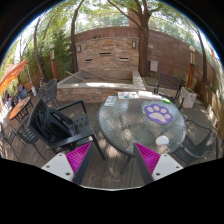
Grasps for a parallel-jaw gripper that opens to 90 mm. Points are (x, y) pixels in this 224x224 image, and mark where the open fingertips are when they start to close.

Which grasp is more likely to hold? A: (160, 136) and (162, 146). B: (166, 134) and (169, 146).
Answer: A

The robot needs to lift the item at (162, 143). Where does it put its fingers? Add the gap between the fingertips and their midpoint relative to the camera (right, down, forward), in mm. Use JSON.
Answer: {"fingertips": [[161, 135], [165, 146]], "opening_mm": 89, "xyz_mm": [325, 184, 457]}

